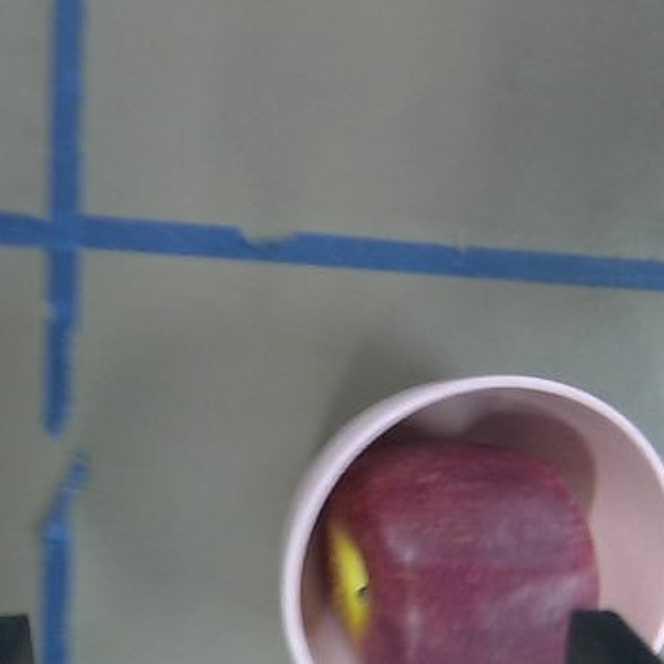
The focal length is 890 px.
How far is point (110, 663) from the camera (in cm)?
30.3
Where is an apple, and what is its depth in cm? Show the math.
Location: (458, 541)
Edge pixels: (329, 585), (593, 552)
Size in pixels = √((593 - 329)² + (585 - 552)²) = 266 px
Real size ≈ 7.5 cm
Depth = focal length × real size / size in pixels = 890 × 7.5 / 266 = 25.1 cm
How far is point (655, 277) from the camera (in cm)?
29.7
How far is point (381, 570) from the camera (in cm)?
24.0
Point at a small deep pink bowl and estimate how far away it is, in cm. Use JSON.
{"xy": [543, 419], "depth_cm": 27.3}
